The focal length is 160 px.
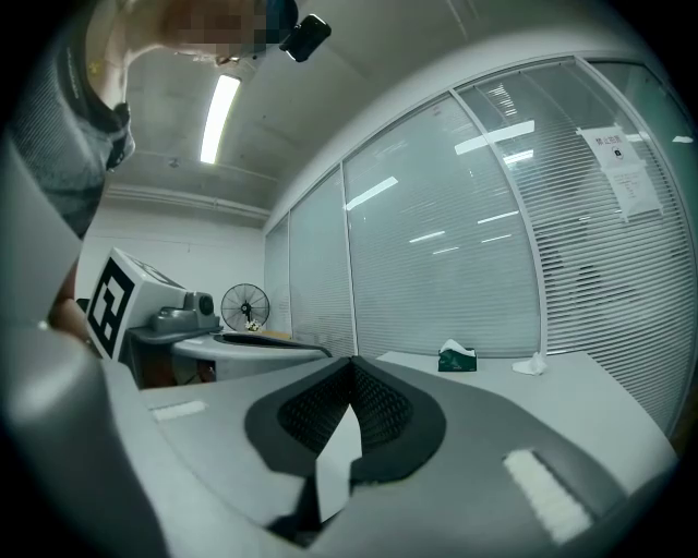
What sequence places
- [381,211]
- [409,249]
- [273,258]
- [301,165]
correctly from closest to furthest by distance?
[409,249]
[381,211]
[301,165]
[273,258]

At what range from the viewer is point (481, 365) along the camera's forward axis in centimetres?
53.0

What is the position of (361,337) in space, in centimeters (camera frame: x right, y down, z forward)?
(6.9, 43.2, 112.9)

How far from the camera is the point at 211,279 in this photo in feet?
7.380

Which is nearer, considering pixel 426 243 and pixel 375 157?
pixel 426 243

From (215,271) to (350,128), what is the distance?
2866 mm

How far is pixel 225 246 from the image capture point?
2.476 m

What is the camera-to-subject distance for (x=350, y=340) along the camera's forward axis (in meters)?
1.197

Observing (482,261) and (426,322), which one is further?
(426,322)

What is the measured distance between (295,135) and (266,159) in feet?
2.338

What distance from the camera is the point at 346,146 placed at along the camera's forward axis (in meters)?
1.341

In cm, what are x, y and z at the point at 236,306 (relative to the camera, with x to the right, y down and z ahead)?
(-186.7, 48.8, 232.2)

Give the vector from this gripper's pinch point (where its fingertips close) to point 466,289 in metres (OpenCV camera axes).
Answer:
(0.551, 0.008, 0.585)

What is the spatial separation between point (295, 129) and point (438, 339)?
3.011m

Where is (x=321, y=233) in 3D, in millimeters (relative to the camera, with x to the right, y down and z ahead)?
(-293, -412, 1535)

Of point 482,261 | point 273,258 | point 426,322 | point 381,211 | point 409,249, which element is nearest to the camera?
point 482,261

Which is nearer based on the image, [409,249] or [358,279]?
[409,249]

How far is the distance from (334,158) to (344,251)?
1015 millimetres

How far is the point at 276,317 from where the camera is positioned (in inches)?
89.19

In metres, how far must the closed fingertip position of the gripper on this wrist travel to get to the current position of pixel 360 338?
1.105

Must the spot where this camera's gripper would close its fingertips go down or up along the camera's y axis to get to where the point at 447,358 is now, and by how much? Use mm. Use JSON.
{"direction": "down", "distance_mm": 277}

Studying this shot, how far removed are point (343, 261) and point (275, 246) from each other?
1.614 m

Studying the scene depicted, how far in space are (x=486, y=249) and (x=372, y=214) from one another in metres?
0.748

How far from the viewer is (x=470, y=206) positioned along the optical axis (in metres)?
0.673

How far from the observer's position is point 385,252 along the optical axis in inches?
40.37

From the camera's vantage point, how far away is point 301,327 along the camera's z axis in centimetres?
173.7

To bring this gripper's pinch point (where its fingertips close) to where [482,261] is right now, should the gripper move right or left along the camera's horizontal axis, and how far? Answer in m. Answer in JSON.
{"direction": "right", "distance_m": 0.609}
